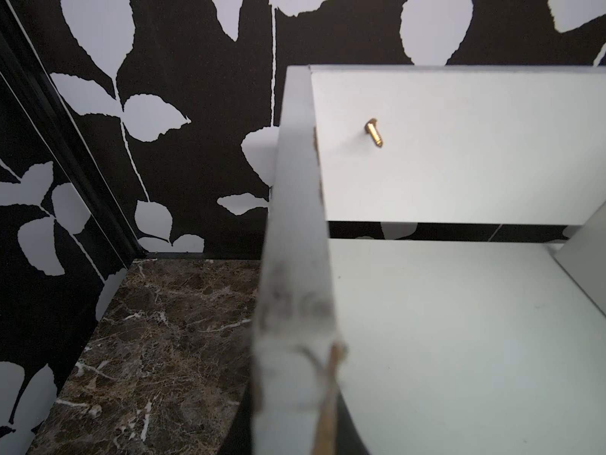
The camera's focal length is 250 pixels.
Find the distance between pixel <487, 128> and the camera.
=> 136 mm
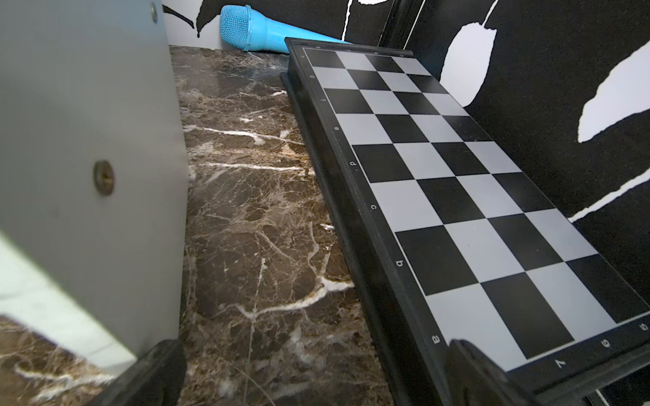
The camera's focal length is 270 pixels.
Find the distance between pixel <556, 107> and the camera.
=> 256 mm
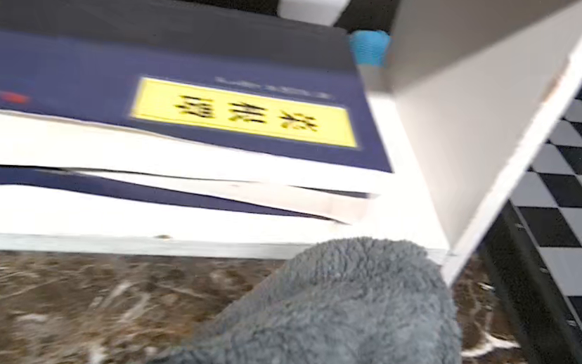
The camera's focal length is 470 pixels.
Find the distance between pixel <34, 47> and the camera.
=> 208 mm
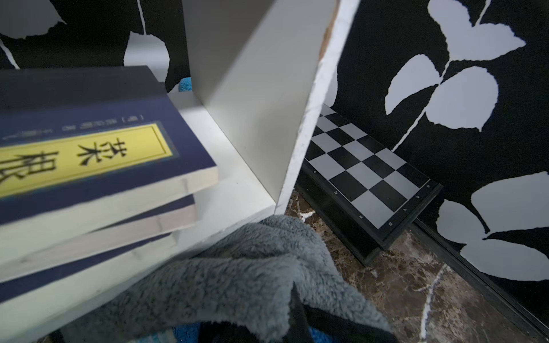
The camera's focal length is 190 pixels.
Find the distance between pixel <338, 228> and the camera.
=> 252 mm
